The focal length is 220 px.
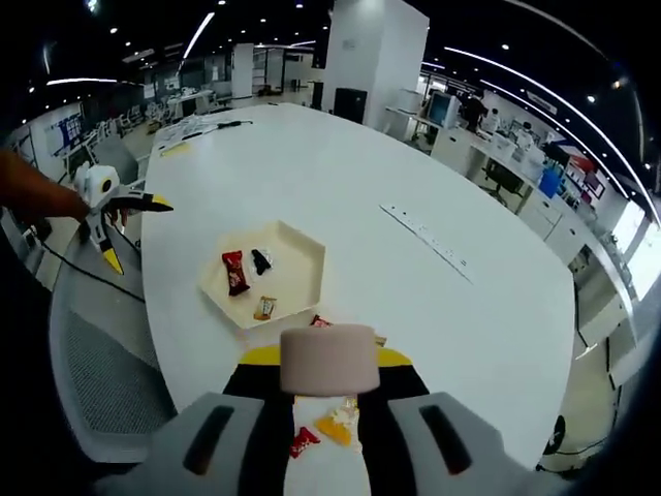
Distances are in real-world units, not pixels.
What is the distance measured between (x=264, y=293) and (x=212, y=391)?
17.6cm

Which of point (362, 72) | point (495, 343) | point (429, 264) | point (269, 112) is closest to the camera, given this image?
point (495, 343)

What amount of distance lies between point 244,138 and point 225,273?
771 mm

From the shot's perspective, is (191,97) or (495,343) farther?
(191,97)

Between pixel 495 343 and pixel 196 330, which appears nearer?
pixel 196 330

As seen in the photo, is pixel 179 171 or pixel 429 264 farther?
pixel 179 171

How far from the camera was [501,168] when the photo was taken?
2.106m

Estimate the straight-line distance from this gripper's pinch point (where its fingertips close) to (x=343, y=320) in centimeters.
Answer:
20.3

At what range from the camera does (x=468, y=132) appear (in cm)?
203.9

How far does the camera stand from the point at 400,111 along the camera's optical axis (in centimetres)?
214.1

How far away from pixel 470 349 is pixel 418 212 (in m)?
0.384

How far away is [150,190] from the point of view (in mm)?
524

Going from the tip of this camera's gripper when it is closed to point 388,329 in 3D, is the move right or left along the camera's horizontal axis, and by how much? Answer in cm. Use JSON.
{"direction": "right", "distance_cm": 8.6}

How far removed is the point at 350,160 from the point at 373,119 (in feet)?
7.941

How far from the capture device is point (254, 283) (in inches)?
13.66

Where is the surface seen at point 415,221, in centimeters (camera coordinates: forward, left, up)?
(52.5, -22.6, 7.5)

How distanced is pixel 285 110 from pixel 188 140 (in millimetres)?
827

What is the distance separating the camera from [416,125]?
123.91 inches

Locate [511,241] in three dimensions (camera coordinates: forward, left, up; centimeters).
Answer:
(53.9, -61.9, 3.2)

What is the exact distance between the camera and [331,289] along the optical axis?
0.361 meters

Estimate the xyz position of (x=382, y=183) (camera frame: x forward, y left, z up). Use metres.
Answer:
(0.645, -0.172, 0.211)

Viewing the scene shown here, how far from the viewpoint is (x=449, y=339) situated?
1.013 feet

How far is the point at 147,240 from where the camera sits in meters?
0.383

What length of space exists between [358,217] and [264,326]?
32.6 cm

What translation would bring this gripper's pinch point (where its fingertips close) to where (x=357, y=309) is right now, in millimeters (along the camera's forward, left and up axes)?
(212, -37, -39)

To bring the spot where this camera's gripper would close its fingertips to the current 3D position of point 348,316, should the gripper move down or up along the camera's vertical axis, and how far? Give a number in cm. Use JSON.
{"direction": "down", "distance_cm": 4.7}

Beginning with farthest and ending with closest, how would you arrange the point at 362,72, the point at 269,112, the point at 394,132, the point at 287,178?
the point at 394,132 > the point at 362,72 > the point at 269,112 > the point at 287,178
